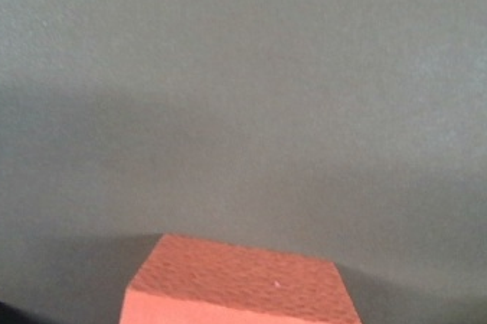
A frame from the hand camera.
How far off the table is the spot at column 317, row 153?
0.0 centimetres.
